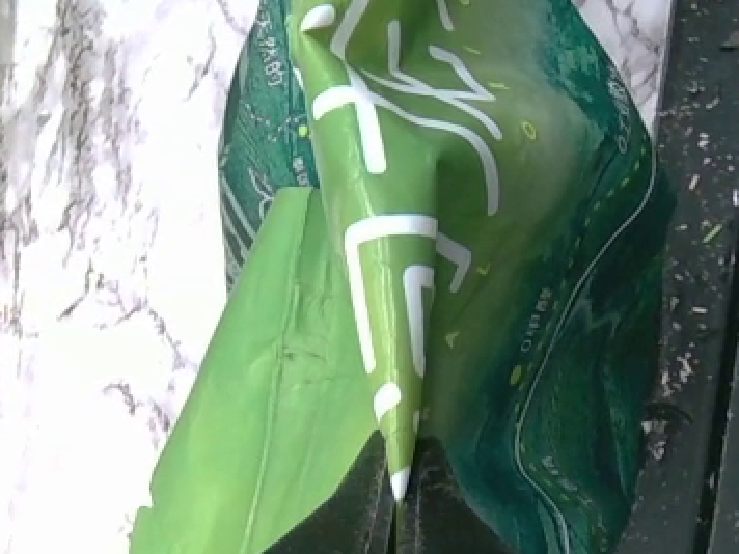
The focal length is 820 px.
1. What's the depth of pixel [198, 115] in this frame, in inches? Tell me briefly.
In camera coordinates, pixel [198, 115] has a depth of 14.3in.
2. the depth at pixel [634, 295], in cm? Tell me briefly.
The distance between the lens and pixel [634, 295] is 19.6cm.
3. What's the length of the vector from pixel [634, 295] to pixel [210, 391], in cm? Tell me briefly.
The vector from pixel [634, 295] to pixel [210, 391] has a length of 10.4cm.
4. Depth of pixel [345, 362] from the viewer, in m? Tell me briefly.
The depth of pixel [345, 362] is 0.171m.
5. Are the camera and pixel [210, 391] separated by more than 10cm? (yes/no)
yes
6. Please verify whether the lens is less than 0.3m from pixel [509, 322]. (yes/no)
yes
